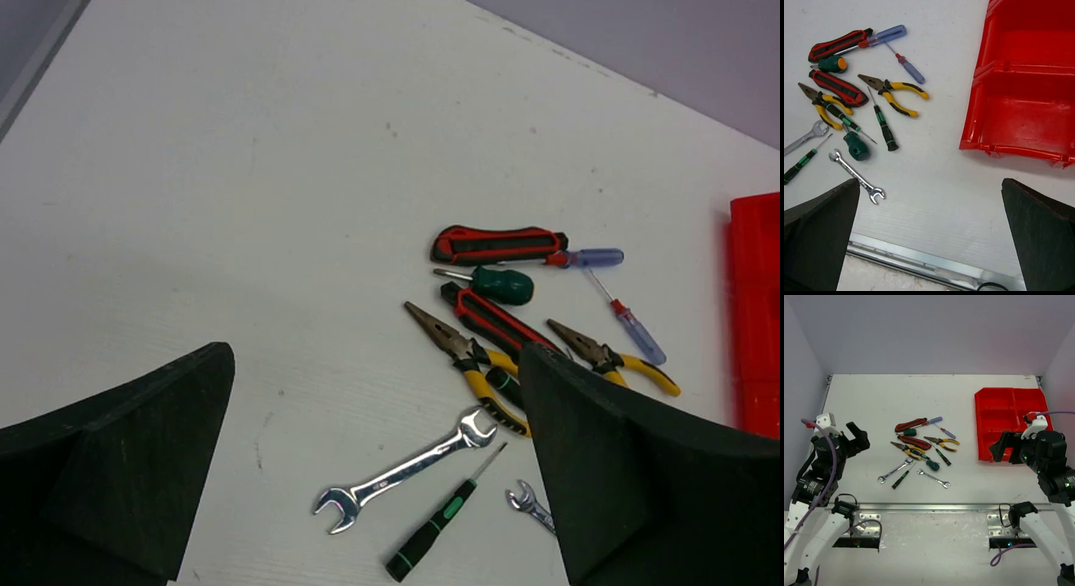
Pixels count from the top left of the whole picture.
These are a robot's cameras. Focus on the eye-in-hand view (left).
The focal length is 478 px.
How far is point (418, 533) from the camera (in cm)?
36.8
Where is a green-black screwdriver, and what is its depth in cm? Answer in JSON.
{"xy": [425, 538], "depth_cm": 36.7}
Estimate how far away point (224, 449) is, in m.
0.35
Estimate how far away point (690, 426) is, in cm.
7.9
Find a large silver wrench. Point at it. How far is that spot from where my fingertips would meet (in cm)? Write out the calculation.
Where the fingertips would meet: at (373, 352), depth ≈ 14.9 cm
Large silver wrench: at (408, 474), depth ≈ 38.7 cm
Forward = object depth - fingertip depth = 38.7 - 14.9 = 23.8 cm
Right of the fingertips ≈ 1.9 cm
Down from the fingertips ≈ 12.6 cm
Straight-line distance = √(forward² + right² + down²) = √(23.8² + 1.9² + 12.6²) = 27.0 cm
